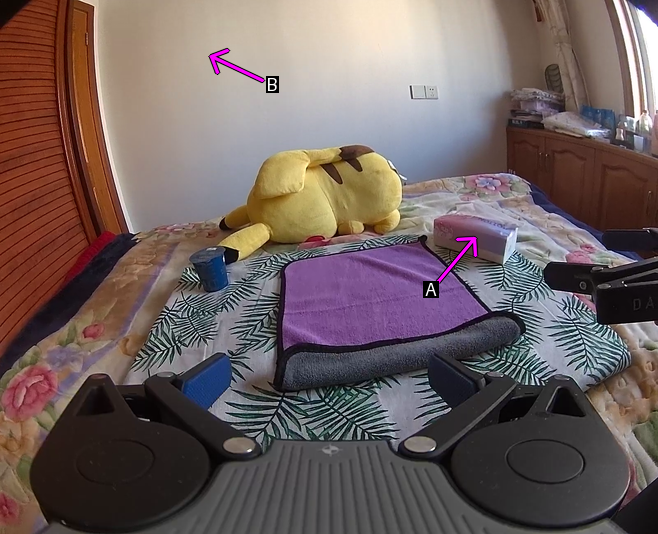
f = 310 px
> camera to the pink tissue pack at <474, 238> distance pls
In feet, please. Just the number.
1.6
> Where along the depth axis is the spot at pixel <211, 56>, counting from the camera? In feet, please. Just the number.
3.9
